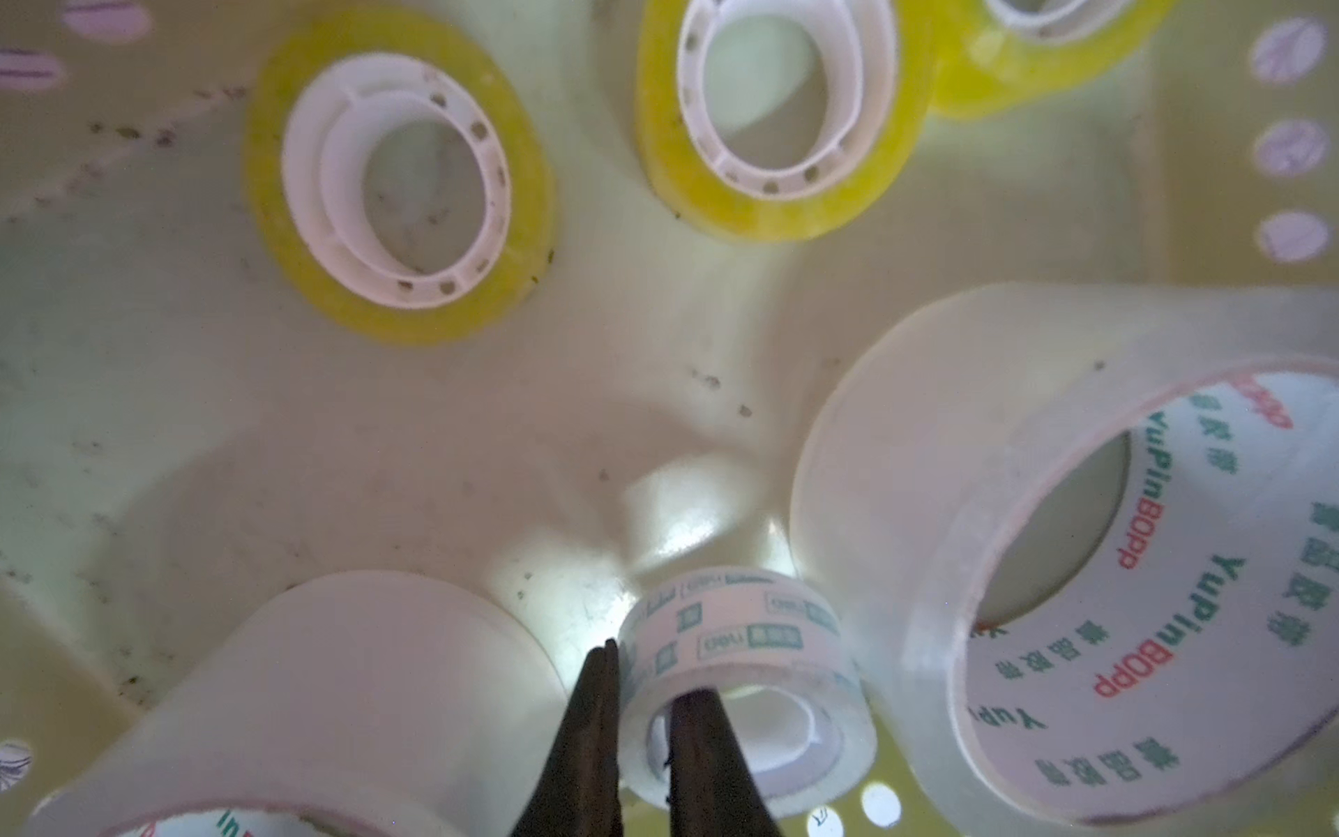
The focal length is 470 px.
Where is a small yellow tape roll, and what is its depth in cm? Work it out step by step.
Position in the image: (356, 30)
Opposite edges: (266, 240), (524, 111)
Size in the image = √((524 - 266)² + (240 - 111)²) = 288 px
True size ≈ 4.9 cm
Depth = focal length · true size / size in the image = 470 · 4.9 / 288 = 8.0 cm
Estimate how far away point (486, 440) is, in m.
0.103
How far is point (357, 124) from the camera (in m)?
0.084
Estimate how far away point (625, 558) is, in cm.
11.3
